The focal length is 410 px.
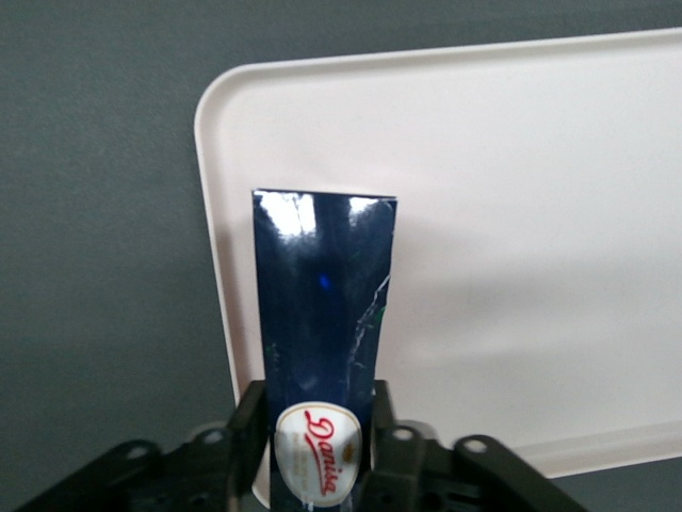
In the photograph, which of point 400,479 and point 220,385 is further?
point 220,385

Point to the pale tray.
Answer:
[533,213]

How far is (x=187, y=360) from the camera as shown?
22.1 centimetres

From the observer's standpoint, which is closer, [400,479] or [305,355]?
[400,479]

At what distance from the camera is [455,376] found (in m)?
0.23

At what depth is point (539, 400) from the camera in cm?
24.3

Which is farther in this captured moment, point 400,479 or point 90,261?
point 90,261

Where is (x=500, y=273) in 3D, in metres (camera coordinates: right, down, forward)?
(0.084, 0.006, 0.221)

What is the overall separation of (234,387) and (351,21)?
7.48 inches

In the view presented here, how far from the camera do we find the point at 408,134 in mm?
203

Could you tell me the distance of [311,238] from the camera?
120 millimetres

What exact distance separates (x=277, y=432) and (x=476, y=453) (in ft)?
0.22

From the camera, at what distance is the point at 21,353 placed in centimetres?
22.1

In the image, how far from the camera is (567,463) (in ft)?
0.82

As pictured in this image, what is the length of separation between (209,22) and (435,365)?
8.19 inches

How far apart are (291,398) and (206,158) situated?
123mm

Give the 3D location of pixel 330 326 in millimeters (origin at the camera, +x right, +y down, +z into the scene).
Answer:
(-4, 20, 126)

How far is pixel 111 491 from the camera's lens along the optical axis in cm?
9.6
